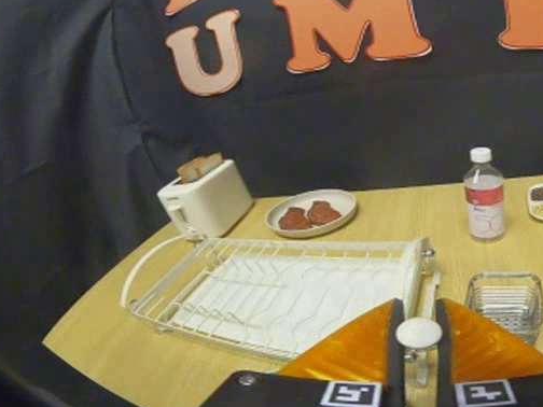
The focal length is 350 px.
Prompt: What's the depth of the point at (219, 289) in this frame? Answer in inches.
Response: 23.7 in

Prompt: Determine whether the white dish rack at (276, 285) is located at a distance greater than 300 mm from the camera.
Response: yes

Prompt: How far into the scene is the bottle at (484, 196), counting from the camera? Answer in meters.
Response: 0.439 m

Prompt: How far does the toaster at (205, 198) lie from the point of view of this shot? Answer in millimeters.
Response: 754 mm

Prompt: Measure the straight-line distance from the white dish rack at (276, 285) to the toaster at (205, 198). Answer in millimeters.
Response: 289 mm

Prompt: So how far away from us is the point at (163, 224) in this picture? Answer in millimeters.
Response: 1190 mm

